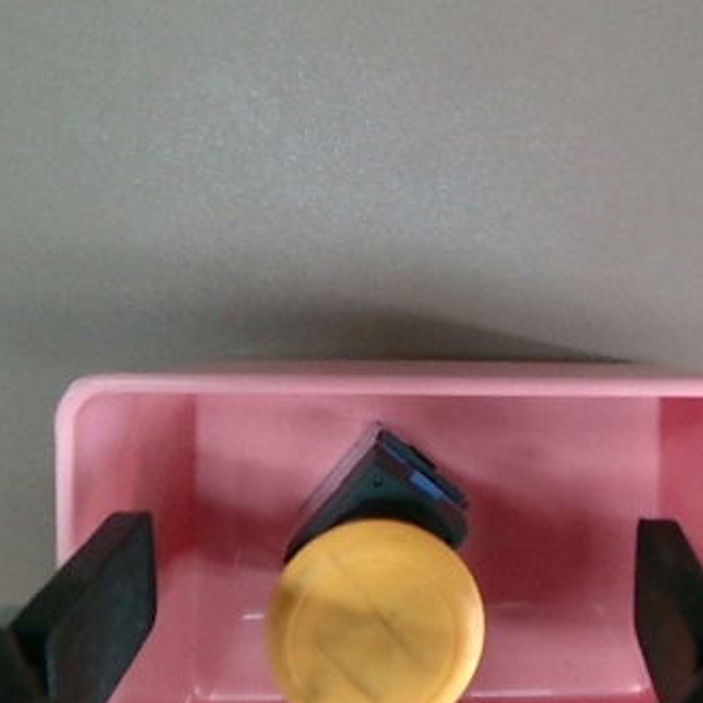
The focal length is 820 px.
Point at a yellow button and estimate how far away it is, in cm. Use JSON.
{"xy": [377, 608], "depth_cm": 14.2}
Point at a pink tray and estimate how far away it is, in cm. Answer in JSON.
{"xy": [562, 454], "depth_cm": 22.7}
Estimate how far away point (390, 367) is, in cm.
20.0
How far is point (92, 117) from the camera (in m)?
0.217
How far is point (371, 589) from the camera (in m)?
0.142
